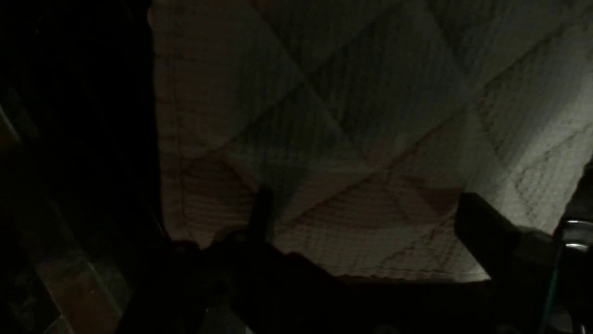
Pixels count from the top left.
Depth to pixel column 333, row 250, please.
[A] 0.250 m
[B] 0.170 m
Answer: B
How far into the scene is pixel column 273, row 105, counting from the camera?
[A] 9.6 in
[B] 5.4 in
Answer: B
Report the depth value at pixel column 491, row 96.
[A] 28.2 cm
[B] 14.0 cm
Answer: B
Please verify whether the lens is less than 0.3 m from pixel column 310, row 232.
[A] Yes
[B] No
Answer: A
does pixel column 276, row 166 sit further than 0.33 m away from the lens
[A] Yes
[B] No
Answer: B
